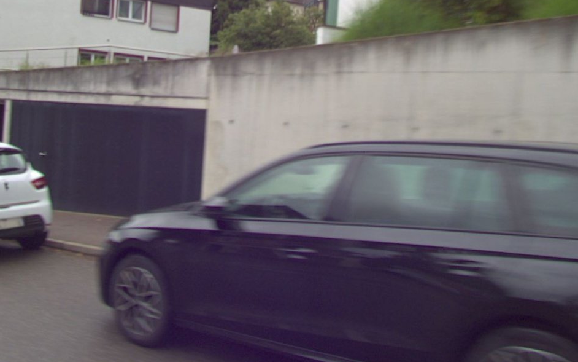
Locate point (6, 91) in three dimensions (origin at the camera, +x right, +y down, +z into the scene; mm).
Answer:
(-6152, -1875, 12735)

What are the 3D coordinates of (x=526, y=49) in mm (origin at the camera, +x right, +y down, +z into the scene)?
(2616, -1424, 6940)

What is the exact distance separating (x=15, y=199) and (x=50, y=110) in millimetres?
5271

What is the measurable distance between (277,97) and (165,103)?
2314 mm

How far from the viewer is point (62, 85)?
11662 mm

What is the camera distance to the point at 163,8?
92.8 feet

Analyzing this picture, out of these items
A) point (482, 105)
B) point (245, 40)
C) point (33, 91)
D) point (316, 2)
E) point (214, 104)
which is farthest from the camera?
point (316, 2)

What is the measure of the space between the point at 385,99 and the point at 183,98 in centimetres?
363

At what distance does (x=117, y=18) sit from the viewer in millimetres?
27132

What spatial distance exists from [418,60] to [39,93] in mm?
8046

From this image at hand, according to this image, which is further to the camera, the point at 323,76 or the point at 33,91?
the point at 33,91

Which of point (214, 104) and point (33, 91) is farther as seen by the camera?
point (33, 91)

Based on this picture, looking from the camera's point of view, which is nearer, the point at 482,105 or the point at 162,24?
the point at 482,105

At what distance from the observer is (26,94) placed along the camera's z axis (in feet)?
40.4

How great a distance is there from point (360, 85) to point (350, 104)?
0.28 metres

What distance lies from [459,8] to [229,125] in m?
3.92

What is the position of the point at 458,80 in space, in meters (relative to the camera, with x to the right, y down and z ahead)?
(2.00, -1.17, 7.40)

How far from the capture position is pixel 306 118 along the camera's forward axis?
8618 millimetres

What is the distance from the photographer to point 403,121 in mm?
7831

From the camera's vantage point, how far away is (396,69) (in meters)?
7.86

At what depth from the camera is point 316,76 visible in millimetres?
8510

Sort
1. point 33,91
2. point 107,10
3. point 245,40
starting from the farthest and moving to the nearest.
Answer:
1. point 245,40
2. point 107,10
3. point 33,91

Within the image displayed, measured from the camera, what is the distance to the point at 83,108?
37.5 ft
